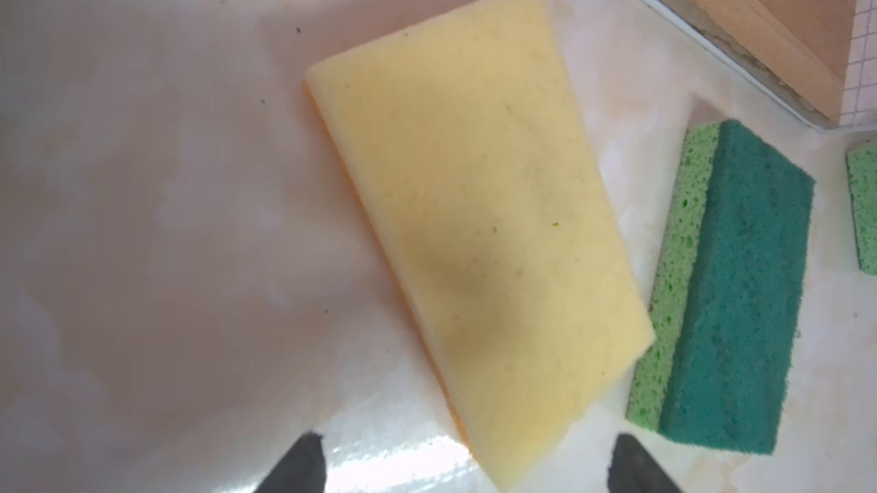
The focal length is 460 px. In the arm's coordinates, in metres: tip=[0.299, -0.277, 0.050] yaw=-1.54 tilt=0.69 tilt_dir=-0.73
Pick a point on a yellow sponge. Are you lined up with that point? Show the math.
Yellow sponge: pixel (477, 230)
Going straight down, the gripper lands at: (386, 394)
Error right in the image ≈ 0.016 m
Error up in the image ≈ 0.044 m
Image right, in the arm's axes = (cos(yaw), sin(yaw)) = (cos(-1.54), sin(-1.54)) = (0.031, -1.000)
Image up, in the arm's axes = (-sin(yaw), cos(yaw)) = (1.000, 0.031)
Move = error right × image right + error up × image up = 0.016 × (0.031, -1.000) + 0.044 × (1.000, 0.031) = (0.044, -0.015) m
New position = tip + move = (0.299, -0.277) + (0.044, -0.015) = (0.343, -0.292) m
Distance to move = √(0.044² + (-0.015)²) = 0.046 m
Lined up (within 0.02 m)? 0.046 ≥ 0.02, so no
